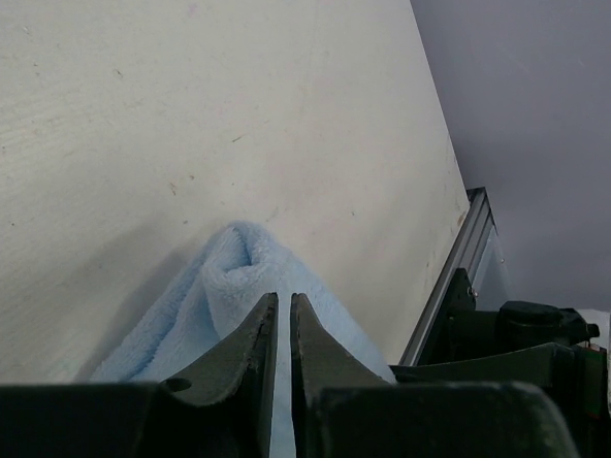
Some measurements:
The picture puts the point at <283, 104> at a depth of thirty-one centimetres.
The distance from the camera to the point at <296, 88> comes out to thirty-two centimetres.
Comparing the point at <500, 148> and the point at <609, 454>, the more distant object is the point at <500, 148>.
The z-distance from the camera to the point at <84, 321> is nineteen centimetres.
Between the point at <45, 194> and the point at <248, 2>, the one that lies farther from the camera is the point at <248, 2>.
